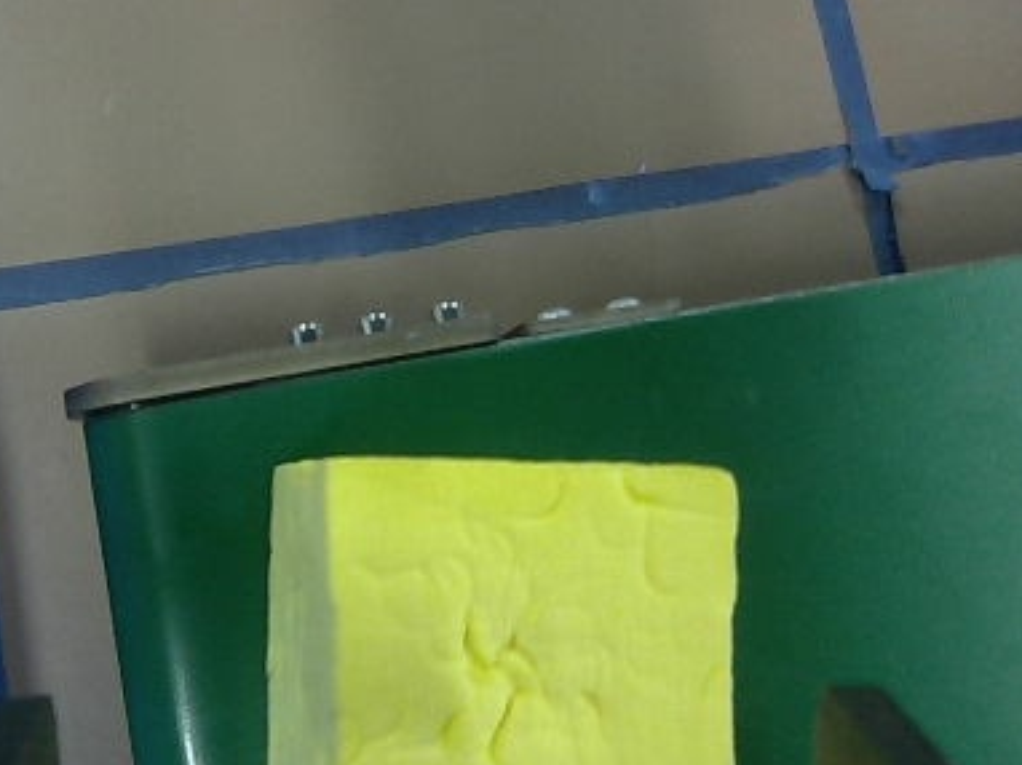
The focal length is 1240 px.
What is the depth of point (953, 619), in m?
0.232
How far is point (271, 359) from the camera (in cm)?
22.5
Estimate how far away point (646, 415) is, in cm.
23.2
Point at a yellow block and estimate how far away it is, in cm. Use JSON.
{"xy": [504, 635], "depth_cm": 17.1}
